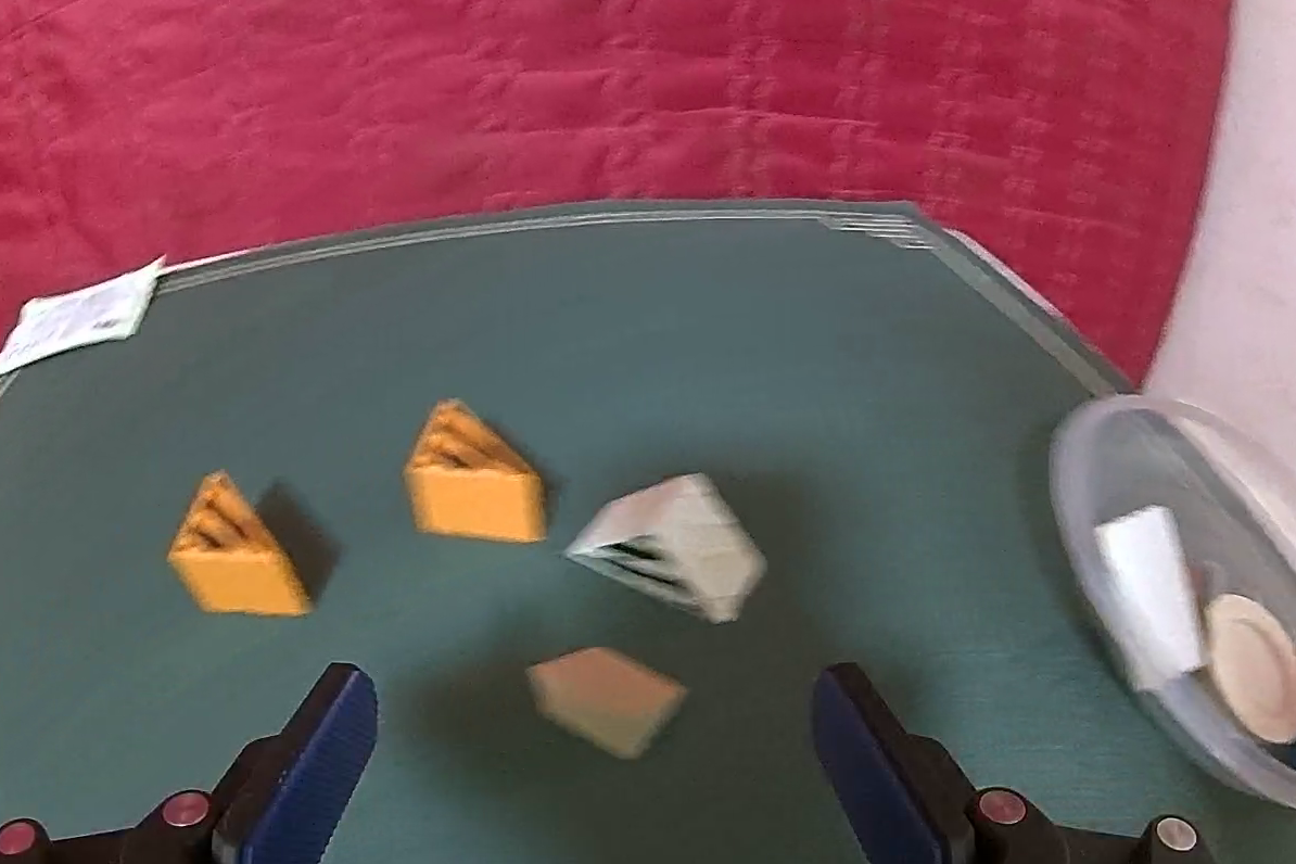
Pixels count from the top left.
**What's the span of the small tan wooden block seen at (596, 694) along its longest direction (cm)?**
4.0 centimeters

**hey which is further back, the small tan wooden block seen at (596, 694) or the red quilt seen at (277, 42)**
the red quilt

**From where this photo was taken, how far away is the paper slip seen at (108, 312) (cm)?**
37.7 centimeters

